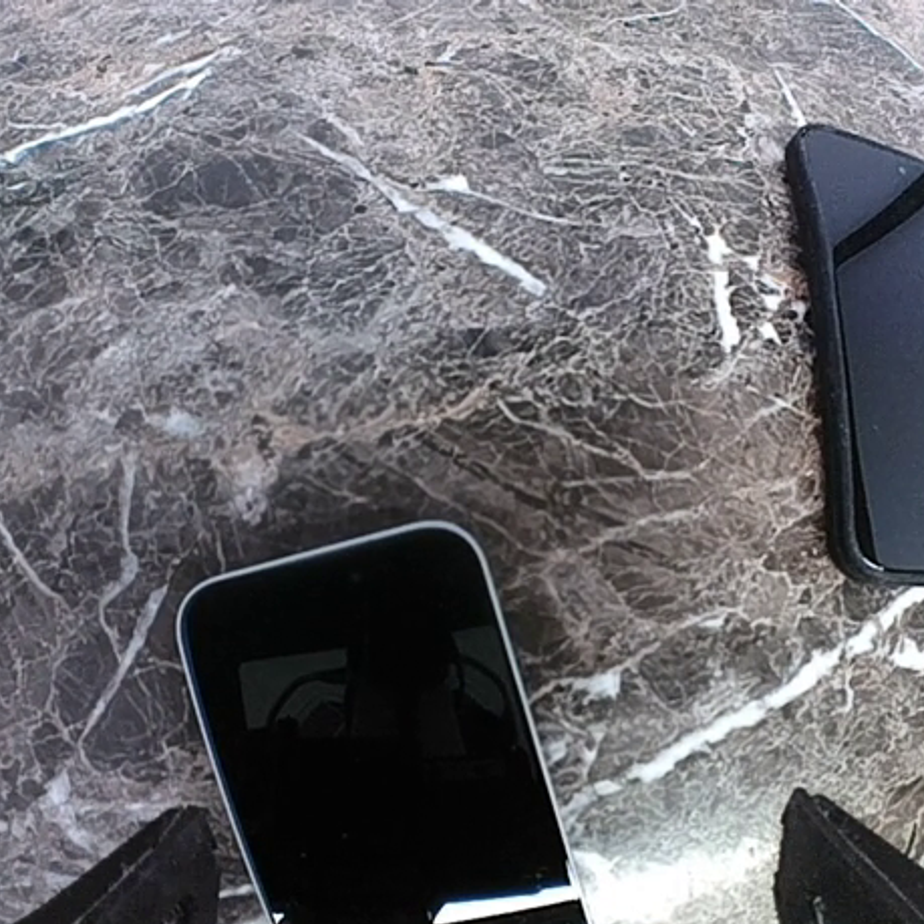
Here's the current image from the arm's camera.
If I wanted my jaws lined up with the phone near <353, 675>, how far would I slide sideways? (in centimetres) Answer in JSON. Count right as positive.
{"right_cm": -3.1}
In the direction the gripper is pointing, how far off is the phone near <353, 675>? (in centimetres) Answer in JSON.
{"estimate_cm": 5.5}
